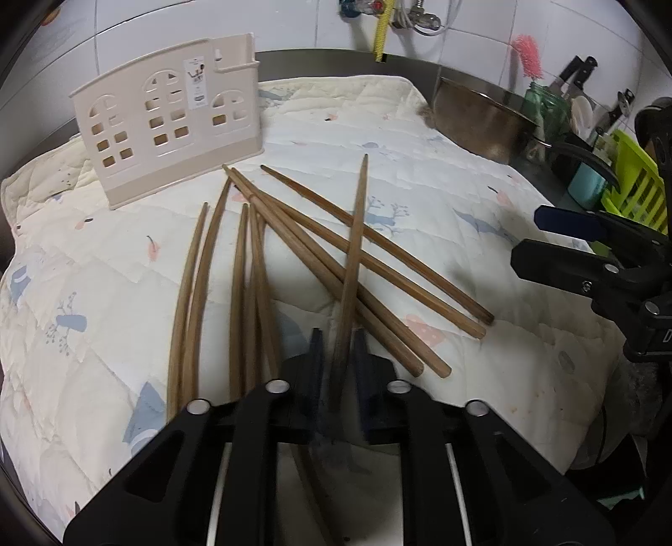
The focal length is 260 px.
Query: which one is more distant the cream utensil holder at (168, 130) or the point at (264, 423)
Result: the cream utensil holder at (168, 130)
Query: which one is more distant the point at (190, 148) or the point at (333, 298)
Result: the point at (190, 148)
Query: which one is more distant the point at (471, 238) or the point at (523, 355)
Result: the point at (471, 238)
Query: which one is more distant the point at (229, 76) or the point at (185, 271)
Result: the point at (229, 76)
